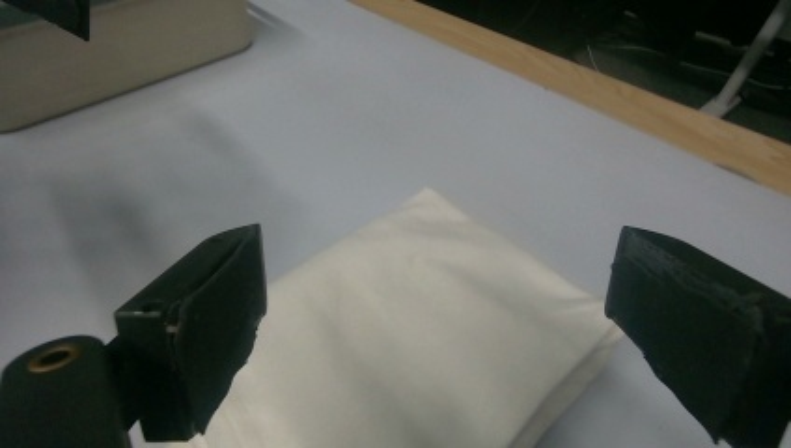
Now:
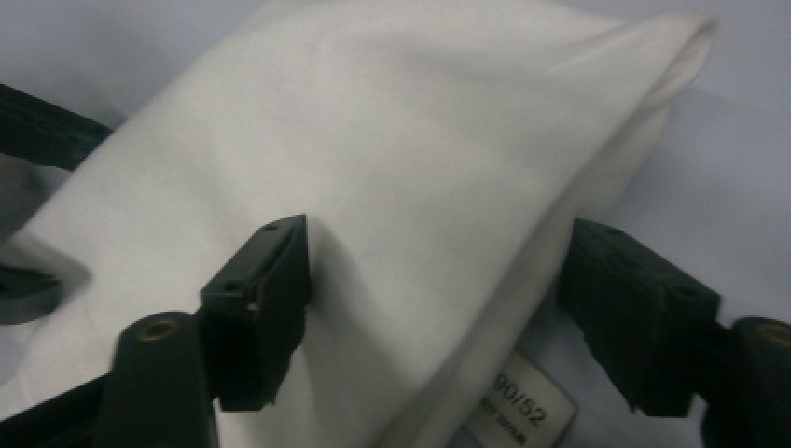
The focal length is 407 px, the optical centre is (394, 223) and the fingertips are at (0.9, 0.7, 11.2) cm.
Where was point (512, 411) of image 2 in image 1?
out of view
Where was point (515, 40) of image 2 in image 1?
[527, 290]
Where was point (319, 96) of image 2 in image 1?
[413, 289]
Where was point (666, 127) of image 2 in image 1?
[610, 356]
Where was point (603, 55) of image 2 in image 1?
[575, 316]
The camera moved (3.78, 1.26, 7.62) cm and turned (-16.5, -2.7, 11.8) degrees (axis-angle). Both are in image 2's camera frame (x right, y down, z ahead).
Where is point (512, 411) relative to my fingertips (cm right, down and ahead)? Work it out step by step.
In image 1: out of view, so can't triangulate
Depth ~ 9.5 cm
Right of the camera = (x - centre x) * depth / focal length = (512 - 394) * 9.5 / 407 = 2.8 cm
Down from the camera = (y - centre y) * depth / focal length = (411 - 223) * 9.5 / 407 = 4.4 cm
Offset = (right, down, depth) - fingertips = (2.8, 4.4, 9.5) - (0.9, 0.7, 11.2) = (1.9, 3.7, -1.7) cm
Would closing now pinch that exact spot? no
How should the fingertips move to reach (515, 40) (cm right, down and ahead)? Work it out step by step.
In image 1: (527, 290)
Lens distortion: small
Corrected for the turn = (527, 290) rotated by (16.5, 2.7, -11.8) degrees = (548, 142)
Parallax in y = 142 - 40 = 102 px
Pixels from centre = 142 - 223 = -81 px
Depth = (focal length * move down - pixels from centre * move ahead) / parallax = (407 * 1.26 - (-81) * 7.62) / 102 = (512.82 - (-617.22)) / 102 = 1130.04 / 102 = 11.1 cm
Right of the camera = (x - centre x) * depth / focal length = (515 - 394) * 11.1 / 407 = 3.3 cm
Down from the camera = (y - centre y) * depth / focal length = (40 - 223) * 11.1 / 407 = -5.0 cm
Offset = (right, down, depth) - fingertips = (3.3, -5.0, 11.1) - (0.9, 0.7, 11.2) = (2.4, -5.7, -0.1) cm
Would closing now pinch that exact spot? no
